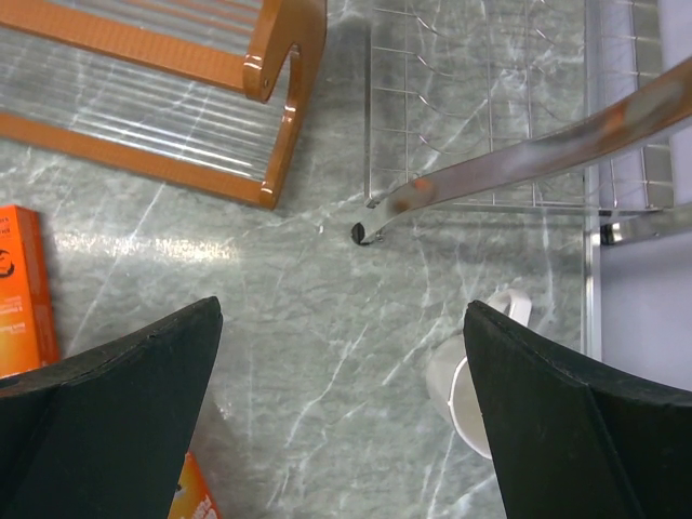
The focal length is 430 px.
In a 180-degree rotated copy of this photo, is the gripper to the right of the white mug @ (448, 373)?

yes

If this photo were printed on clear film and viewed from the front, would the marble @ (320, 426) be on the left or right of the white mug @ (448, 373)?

left

